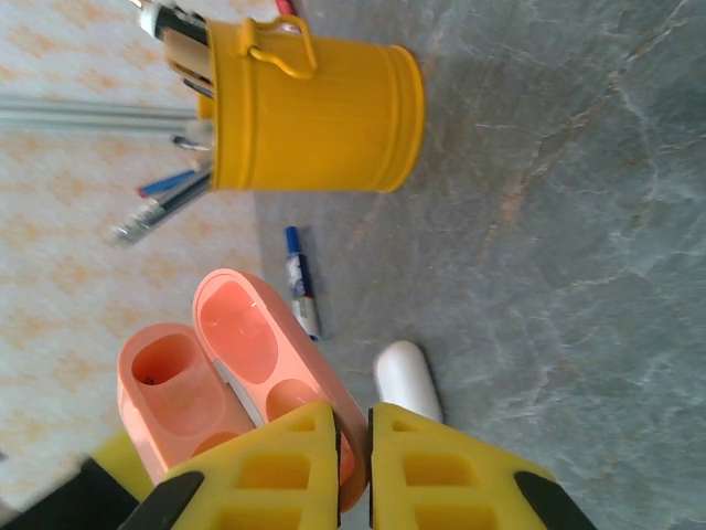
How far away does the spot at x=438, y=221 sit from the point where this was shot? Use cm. Close to 24.1 cm.
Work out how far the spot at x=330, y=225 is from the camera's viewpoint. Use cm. The spot at x=330, y=225 sits about 39.5 cm away.
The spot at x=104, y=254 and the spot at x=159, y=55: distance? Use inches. Around 12.3 in.
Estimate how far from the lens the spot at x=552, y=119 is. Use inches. Its depth is about 6.6 in.
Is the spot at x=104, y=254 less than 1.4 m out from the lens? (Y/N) Y.
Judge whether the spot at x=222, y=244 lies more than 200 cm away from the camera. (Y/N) N.
